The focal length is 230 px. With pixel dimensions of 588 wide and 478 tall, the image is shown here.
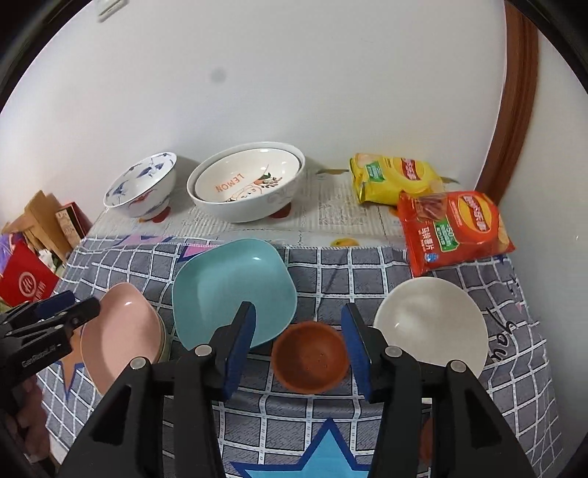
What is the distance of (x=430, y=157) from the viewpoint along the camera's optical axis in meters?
0.400

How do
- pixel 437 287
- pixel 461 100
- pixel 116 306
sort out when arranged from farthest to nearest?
pixel 461 100
pixel 116 306
pixel 437 287

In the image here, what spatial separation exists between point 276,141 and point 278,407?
1.410ft

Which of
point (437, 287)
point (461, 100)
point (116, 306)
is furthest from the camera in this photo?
point (461, 100)

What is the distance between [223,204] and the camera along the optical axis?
10.93 inches

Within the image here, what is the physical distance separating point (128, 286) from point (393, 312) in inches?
12.36

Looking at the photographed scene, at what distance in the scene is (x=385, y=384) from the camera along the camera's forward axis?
6.2 cm

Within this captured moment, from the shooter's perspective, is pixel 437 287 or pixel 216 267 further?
pixel 216 267

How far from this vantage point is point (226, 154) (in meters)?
0.397

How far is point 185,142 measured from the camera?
0.402 m

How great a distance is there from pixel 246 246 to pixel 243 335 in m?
0.208

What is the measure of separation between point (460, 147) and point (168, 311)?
2.031 feet

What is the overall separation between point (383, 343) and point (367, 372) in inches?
0.59

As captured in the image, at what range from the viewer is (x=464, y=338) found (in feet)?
0.553

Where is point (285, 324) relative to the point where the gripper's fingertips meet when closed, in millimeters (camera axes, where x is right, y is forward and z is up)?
(-14, 82, -35)

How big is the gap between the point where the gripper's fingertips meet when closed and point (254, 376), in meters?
0.127

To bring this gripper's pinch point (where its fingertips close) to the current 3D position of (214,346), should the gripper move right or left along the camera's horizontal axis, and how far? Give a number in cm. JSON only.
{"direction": "left", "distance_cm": 3.3}

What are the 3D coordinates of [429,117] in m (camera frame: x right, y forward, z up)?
(0.256, 0.333, 0.260)

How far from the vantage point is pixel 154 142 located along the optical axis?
0.393m

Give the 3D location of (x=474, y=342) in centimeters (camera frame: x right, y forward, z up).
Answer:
(16.9, 15.6, -8.8)

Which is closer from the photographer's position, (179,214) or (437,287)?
(437,287)

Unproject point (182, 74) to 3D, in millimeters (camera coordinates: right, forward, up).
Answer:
(-219, 287, 333)

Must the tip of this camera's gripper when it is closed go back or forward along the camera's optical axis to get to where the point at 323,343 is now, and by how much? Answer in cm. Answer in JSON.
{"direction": "forward", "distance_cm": 7.7}

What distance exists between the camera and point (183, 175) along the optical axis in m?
0.459

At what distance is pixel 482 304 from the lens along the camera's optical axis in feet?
0.732

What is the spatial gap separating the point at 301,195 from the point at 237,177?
132mm

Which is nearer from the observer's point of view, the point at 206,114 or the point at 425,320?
the point at 425,320
